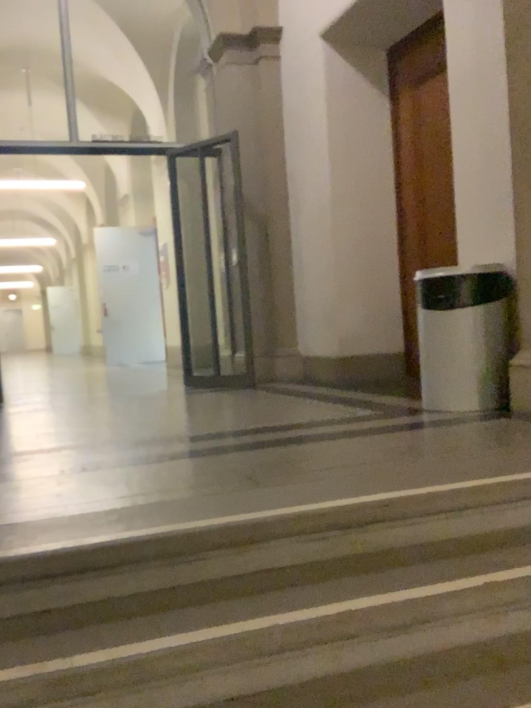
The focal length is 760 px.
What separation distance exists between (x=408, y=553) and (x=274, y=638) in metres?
0.56

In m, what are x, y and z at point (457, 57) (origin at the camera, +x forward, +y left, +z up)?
(4.15, -1.04, 1.61)

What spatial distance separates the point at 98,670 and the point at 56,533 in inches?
18.6

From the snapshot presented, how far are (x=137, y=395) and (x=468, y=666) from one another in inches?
136

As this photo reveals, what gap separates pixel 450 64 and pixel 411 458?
2576 mm

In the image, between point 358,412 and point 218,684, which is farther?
point 358,412

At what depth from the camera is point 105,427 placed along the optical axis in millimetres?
3808

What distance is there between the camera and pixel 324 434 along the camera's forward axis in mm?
3207

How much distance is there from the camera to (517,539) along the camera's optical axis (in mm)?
2156

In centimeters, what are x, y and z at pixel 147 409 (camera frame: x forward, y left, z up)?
(432, 68, -32)

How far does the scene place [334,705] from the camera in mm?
1580

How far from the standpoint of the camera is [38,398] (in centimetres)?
495

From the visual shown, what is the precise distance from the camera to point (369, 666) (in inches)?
68.3

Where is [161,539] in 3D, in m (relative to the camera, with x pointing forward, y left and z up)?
(1.88, 0.26, -0.47)

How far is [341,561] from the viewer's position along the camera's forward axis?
203 centimetres

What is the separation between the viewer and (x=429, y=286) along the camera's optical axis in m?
3.90

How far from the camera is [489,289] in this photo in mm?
3719

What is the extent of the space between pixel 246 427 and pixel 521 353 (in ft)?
4.19

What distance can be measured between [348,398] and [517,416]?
1.15m
